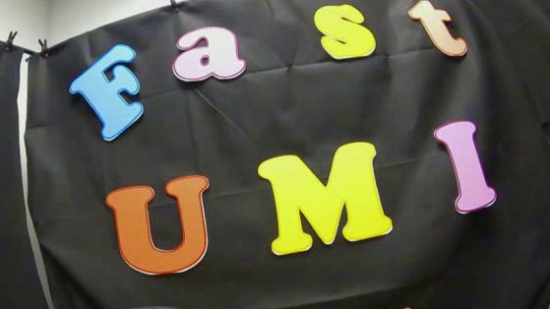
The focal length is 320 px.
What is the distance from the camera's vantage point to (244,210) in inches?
32.24

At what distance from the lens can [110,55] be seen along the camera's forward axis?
3.120 feet

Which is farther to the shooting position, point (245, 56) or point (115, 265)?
point (245, 56)

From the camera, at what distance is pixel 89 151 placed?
2.861ft

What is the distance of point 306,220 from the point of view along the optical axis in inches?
31.41

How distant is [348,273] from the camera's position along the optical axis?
75.3cm

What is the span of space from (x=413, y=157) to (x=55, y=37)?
73.15 inches

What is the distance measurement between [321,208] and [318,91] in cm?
37.7

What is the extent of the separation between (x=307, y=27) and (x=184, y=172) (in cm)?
67.5

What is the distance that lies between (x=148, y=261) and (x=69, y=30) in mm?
1508

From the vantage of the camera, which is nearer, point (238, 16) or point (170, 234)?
point (170, 234)

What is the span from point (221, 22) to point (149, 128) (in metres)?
0.49

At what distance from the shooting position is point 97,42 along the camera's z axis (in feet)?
3.18

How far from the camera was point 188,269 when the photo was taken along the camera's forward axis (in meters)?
0.78

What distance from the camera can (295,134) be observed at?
871 millimetres

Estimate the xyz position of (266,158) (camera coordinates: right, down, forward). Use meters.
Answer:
(-0.023, 0.013, 0.857)

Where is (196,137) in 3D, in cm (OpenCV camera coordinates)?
(-22.6, -5.9, 89.4)

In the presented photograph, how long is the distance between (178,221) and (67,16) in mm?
1600

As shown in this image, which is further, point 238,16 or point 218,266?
point 238,16

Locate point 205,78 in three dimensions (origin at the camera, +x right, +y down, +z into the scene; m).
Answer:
(-0.204, -0.273, 0.938)

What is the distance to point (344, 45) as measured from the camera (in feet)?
3.10
